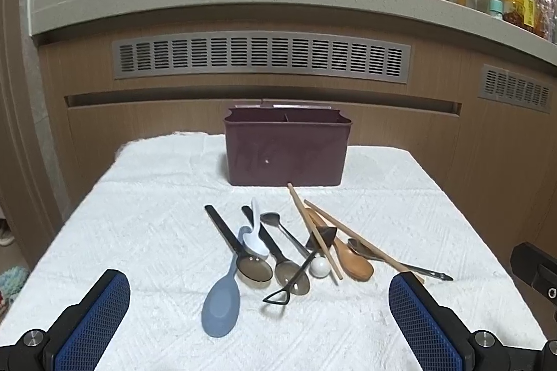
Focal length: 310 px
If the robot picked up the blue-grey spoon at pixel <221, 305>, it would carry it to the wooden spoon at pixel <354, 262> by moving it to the right in the frame.
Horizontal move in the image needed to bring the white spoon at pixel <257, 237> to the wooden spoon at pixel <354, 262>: right.
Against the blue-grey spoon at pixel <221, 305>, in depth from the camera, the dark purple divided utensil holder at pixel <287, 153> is farther.
